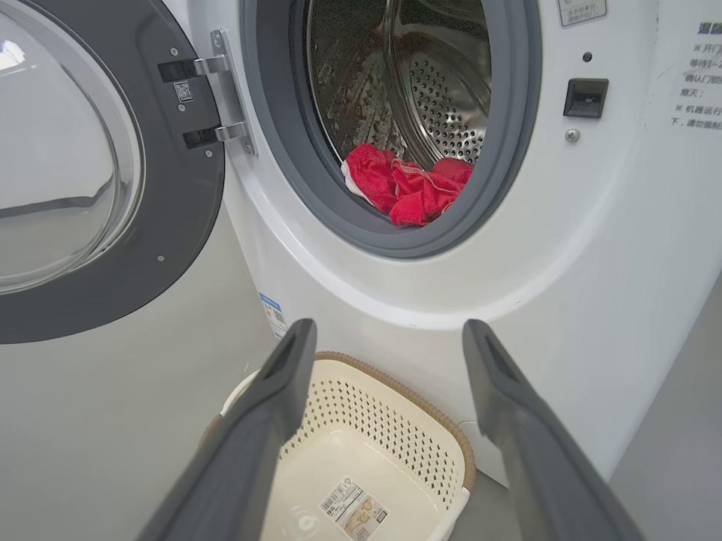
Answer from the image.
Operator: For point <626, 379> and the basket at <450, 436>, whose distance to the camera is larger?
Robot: The basket at <450, 436>.
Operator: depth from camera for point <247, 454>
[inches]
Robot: 2.6 in.
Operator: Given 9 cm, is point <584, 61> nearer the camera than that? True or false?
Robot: False.
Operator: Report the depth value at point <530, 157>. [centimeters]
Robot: 26.3 cm.
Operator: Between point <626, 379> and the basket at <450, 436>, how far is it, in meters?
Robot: 0.204 m.
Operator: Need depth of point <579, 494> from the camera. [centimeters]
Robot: 5.6 cm.
